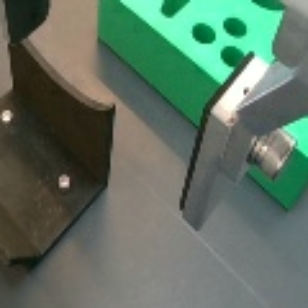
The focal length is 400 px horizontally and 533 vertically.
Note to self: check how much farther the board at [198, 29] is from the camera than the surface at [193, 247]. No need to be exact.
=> My estimate is 2 inches.
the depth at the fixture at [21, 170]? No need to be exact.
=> It's 13 inches away.
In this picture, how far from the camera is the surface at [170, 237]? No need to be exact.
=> Maybe 13 inches.
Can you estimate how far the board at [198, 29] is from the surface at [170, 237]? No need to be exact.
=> Straight line: 6 inches.
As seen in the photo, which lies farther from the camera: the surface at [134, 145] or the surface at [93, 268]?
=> The surface at [134, 145] is the more distant one.
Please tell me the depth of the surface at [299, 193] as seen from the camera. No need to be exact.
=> Looks like 14 inches.
